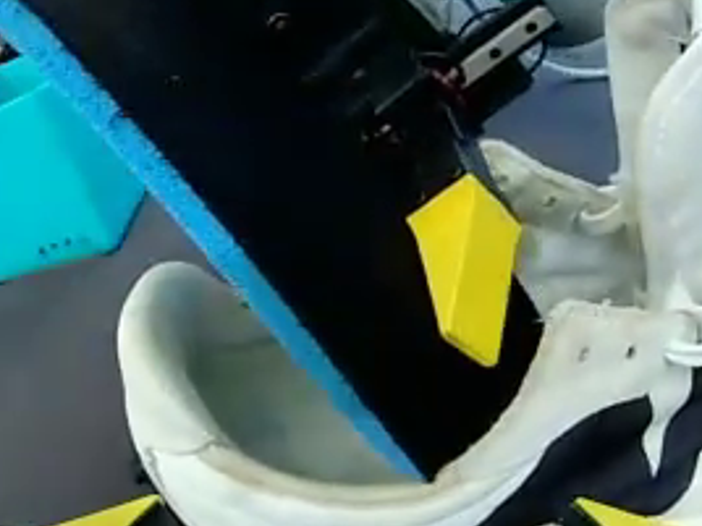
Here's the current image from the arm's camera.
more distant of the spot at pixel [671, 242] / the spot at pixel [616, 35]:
the spot at pixel [616, 35]
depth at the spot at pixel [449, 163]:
0.139 m
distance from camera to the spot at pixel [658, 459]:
0.135 m
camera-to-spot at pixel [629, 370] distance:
0.121 m
